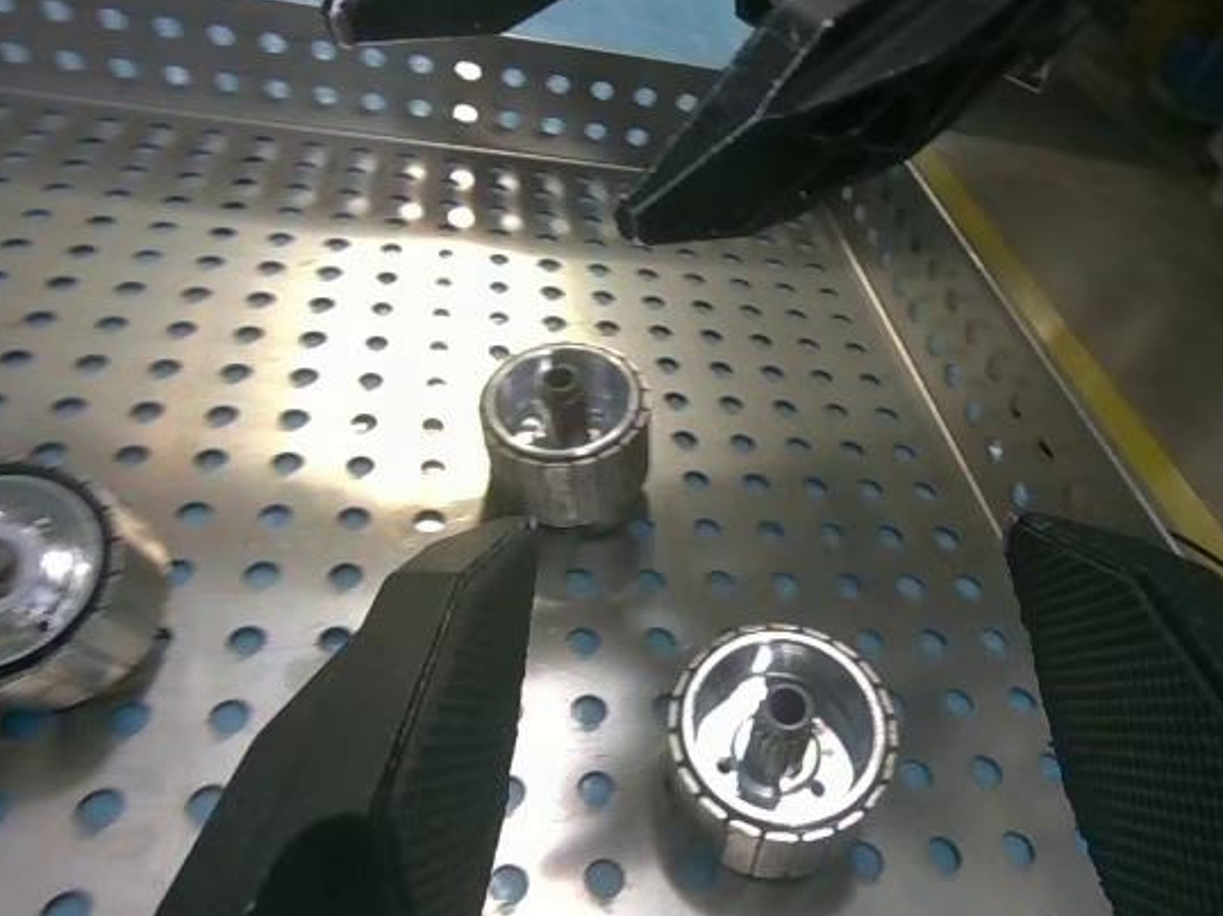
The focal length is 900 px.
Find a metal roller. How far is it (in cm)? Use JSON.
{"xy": [55, 571], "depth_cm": 13.0}
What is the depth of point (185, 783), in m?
0.137
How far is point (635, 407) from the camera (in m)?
0.182
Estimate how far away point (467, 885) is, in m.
0.074
